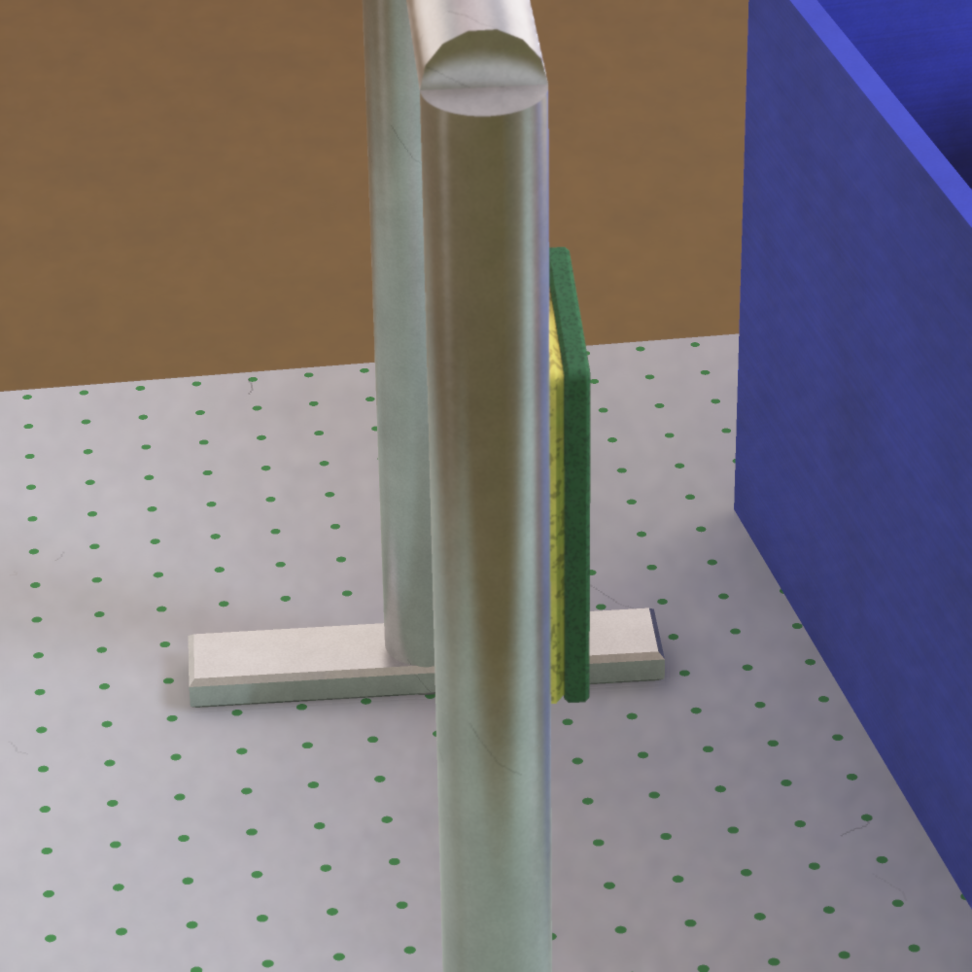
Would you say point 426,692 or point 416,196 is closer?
point 416,196

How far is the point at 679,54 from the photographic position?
3.440m

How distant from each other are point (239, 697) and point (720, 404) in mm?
259

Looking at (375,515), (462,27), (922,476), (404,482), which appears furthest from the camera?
(375,515)

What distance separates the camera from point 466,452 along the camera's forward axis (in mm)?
775

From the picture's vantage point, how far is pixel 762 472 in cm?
124.0

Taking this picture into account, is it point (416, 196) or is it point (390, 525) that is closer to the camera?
point (416, 196)

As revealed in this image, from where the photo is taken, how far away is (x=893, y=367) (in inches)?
42.73

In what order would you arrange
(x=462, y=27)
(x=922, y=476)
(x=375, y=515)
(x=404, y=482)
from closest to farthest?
(x=462, y=27) < (x=922, y=476) < (x=404, y=482) < (x=375, y=515)

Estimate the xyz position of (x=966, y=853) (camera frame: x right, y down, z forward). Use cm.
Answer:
(14.8, 11.3, 108.6)

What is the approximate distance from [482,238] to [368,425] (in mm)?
592

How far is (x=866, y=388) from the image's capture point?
1.114m

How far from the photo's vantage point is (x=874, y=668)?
45.22 inches

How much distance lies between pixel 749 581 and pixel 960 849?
0.589 feet

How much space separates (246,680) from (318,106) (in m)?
2.220

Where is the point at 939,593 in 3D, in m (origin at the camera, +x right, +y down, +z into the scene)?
(0.138, 0.033, 1.075)

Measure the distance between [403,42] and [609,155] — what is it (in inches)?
87.21

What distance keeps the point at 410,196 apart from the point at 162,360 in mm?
1887

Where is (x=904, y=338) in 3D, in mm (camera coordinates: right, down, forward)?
(127, -45, 1071)

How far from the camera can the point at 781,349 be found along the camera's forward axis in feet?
3.924

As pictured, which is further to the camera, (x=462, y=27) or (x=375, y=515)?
(x=375, y=515)

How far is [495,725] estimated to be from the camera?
0.814m

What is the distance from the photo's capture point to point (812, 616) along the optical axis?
1.208 metres
